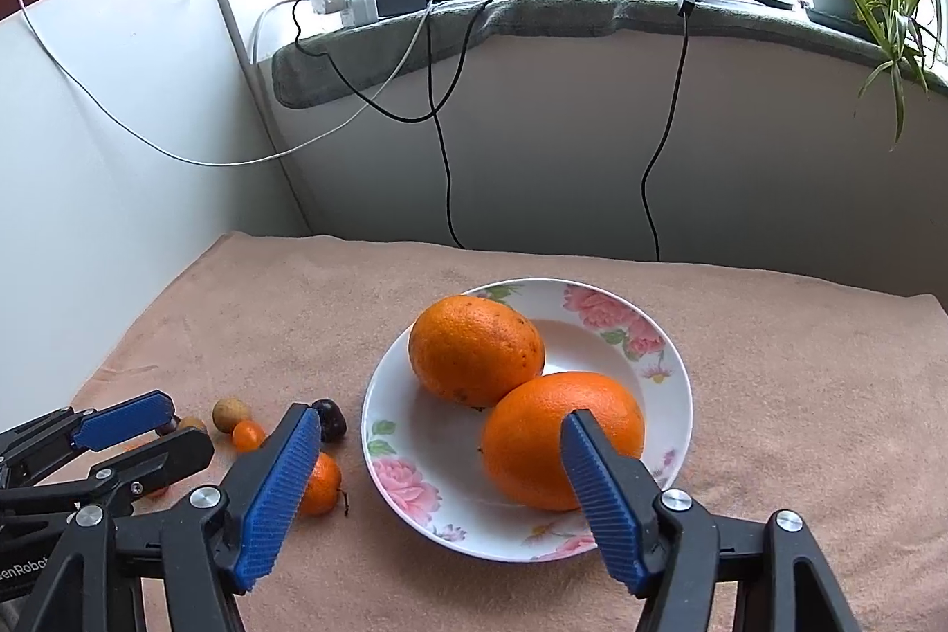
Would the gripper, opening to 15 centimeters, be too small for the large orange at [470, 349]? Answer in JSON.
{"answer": false}
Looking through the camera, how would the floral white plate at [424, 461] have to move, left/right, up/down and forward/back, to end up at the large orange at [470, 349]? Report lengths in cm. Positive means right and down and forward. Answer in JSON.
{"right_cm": 2.2, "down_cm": -6.3, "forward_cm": -1.8}
